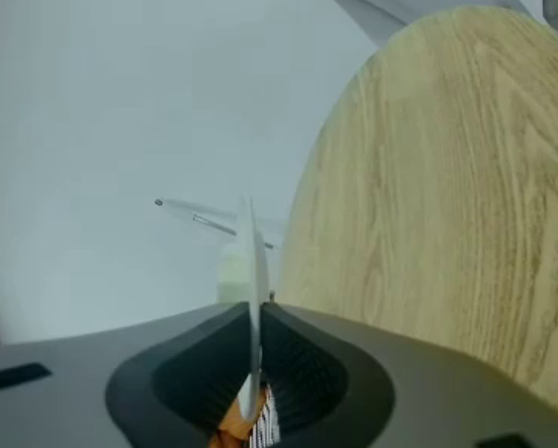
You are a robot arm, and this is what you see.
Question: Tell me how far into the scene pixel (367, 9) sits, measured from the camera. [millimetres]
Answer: Roughly 660 millimetres

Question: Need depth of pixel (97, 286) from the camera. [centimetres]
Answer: Roughly 103.6 centimetres

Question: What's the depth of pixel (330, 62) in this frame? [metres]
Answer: Roughly 0.741 metres

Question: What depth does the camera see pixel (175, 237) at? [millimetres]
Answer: Roughly 965 millimetres

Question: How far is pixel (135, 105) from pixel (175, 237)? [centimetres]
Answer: Roughly 57.3 centimetres

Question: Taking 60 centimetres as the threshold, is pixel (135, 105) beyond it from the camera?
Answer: Yes

